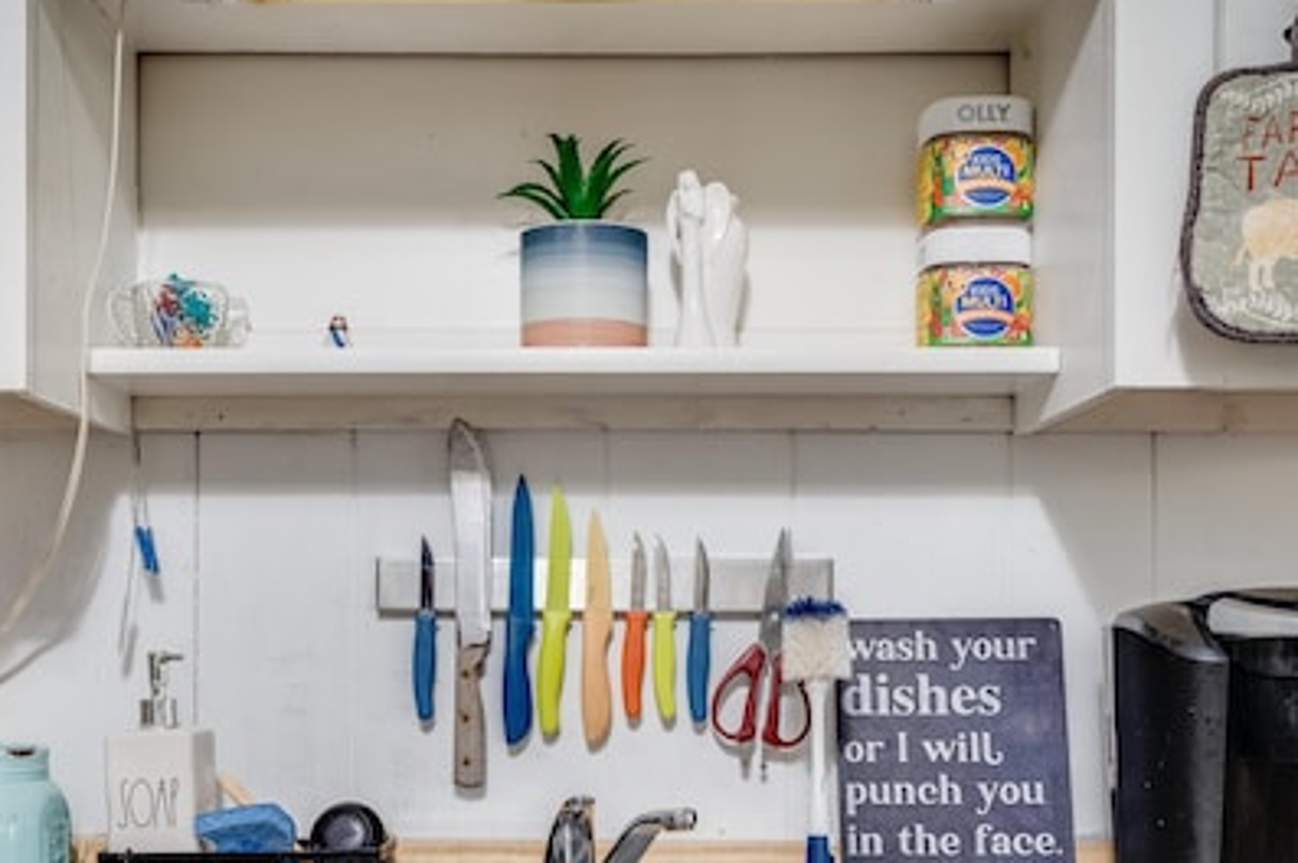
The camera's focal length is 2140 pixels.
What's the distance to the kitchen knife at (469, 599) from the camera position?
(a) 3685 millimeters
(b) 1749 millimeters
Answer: b
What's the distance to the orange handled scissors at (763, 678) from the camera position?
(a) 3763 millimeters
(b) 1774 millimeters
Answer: b
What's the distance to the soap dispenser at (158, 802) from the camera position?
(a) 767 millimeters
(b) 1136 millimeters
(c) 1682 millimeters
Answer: c
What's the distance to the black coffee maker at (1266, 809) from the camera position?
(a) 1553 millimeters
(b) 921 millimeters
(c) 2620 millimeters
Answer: a
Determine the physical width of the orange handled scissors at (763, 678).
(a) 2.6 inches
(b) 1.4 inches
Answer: a
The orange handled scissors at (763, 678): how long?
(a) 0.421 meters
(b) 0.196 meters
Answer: b
